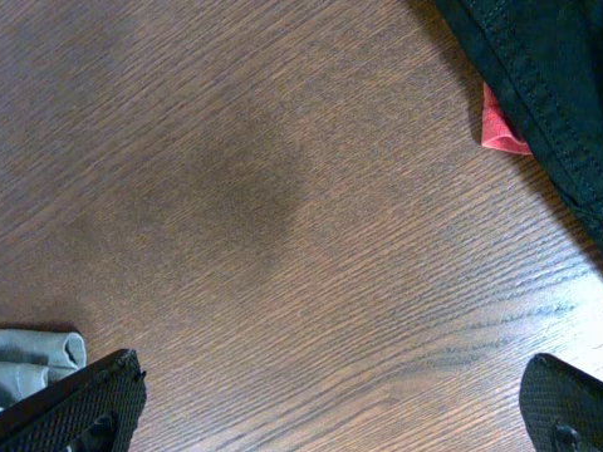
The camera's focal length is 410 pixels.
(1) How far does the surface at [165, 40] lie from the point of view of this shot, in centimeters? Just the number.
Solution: 21.6
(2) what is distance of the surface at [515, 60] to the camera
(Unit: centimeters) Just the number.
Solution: 16.8
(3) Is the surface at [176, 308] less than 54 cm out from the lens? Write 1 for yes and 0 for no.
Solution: 1
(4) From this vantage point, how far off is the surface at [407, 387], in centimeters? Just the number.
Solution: 19.9
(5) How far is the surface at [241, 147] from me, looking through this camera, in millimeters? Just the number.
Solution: 210
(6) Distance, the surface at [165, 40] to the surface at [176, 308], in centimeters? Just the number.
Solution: 14.0
